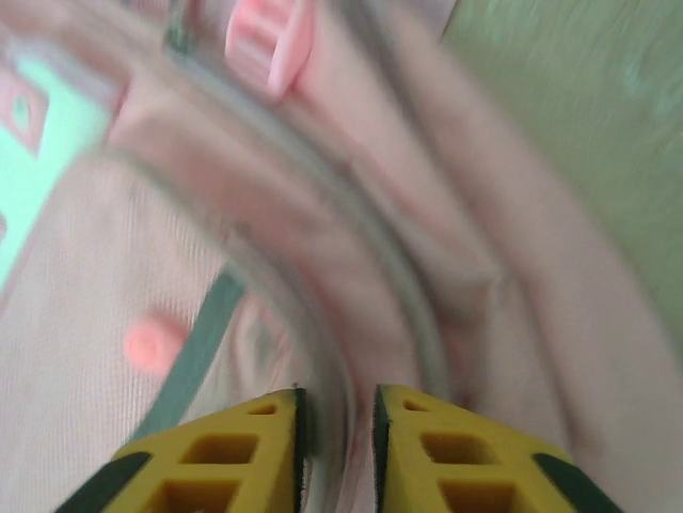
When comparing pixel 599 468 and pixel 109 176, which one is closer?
pixel 599 468

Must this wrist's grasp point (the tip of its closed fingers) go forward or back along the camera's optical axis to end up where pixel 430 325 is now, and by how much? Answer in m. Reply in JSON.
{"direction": "forward", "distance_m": 0.022}

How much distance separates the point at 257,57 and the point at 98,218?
0.249ft

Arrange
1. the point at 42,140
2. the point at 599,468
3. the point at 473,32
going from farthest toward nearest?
1. the point at 42,140
2. the point at 473,32
3. the point at 599,468

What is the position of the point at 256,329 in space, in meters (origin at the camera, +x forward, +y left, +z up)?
(0.110, 0.021, -0.020)

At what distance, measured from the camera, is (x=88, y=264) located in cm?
14.1

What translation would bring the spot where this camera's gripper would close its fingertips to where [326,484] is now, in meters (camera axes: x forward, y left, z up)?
(0.004, 0.004, -0.020)

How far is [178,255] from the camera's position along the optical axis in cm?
12.2

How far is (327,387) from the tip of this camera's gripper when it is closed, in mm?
10

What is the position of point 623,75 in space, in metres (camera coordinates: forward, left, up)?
(0.116, -0.079, 0.050)

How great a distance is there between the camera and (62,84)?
16.5 cm

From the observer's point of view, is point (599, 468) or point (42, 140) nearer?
point (599, 468)

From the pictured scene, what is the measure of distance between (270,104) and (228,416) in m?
0.101

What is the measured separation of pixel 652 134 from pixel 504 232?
46mm

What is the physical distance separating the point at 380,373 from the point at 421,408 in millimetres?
34

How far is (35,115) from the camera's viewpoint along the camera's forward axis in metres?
0.170

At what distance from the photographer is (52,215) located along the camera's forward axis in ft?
0.497

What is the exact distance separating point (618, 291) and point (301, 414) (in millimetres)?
92

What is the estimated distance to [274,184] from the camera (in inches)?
4.99

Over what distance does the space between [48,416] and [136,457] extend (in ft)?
0.374

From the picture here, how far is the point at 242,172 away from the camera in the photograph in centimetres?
13.1

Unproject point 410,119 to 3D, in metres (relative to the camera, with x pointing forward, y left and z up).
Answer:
(0.128, -0.022, 0.041)

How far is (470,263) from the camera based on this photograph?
11.6 centimetres

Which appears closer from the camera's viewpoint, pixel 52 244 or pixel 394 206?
pixel 394 206

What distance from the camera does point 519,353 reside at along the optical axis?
0.370 ft

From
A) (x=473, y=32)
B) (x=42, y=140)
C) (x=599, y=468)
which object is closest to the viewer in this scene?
(x=599, y=468)

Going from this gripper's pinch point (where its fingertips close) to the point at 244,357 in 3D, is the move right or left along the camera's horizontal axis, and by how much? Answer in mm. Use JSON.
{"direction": "left", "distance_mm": 25}
